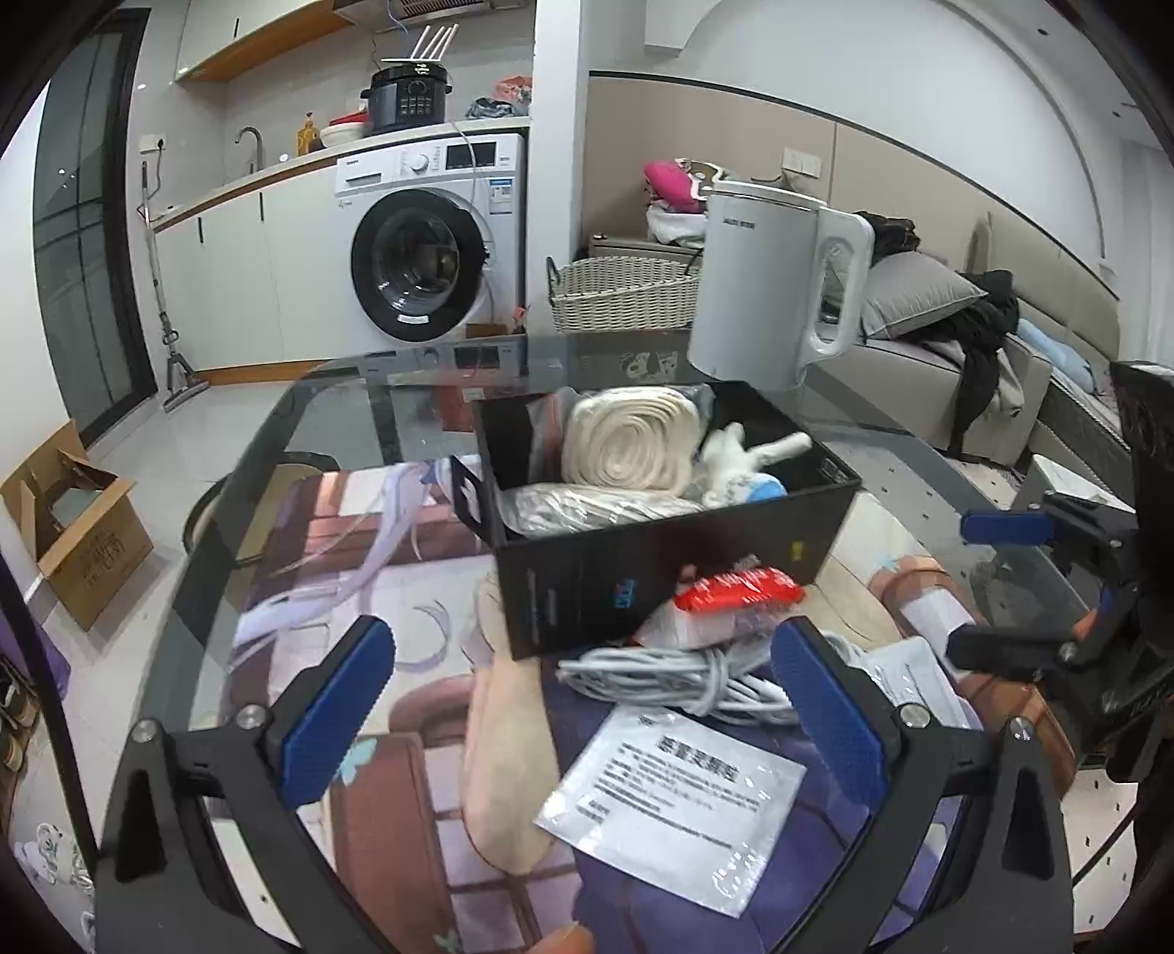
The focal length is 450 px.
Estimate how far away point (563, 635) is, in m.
0.188
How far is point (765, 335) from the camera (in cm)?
43.7
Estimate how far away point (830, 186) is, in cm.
137.5
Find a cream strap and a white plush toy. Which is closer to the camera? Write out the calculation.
Cream strap: at (629, 439), depth: about 24.9 cm
White plush toy: at (727, 478), depth: about 21.8 cm
Depths: 21.8 < 24.9
Answer: white plush toy
